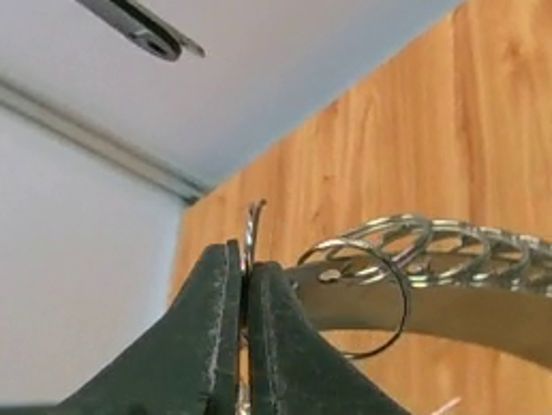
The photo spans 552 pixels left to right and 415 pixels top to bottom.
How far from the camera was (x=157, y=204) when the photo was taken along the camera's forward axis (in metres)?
1.08

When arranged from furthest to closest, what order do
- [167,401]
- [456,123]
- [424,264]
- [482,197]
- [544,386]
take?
1. [456,123]
2. [482,197]
3. [544,386]
4. [424,264]
5. [167,401]

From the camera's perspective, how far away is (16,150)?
0.97m

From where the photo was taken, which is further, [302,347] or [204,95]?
[204,95]

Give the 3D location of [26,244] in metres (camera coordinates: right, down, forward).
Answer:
(-0.279, 0.041, 0.927)

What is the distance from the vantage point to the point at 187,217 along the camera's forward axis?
3.456 ft

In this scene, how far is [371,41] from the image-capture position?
0.89 m

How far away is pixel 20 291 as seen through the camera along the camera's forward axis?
89.9cm

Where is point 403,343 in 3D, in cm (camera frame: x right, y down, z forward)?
(9.4, 10.0, 63.1)

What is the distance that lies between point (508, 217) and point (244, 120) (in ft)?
1.52

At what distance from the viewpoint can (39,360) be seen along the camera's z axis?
87.8cm

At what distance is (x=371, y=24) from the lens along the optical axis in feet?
2.86

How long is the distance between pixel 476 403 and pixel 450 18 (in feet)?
1.23

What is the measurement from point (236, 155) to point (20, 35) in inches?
11.80

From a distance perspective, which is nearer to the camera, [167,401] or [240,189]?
[167,401]

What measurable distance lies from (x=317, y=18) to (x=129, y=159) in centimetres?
32.3

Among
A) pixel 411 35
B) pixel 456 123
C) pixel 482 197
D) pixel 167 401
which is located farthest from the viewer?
pixel 411 35

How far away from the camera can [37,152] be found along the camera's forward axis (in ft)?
3.25

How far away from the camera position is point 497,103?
66.3 cm

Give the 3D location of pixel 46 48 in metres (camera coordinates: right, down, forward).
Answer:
(-0.261, -0.180, 0.929)

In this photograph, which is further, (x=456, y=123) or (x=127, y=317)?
(x=127, y=317)

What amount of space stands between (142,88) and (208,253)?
2.812ft

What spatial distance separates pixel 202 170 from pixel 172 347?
3.247 ft
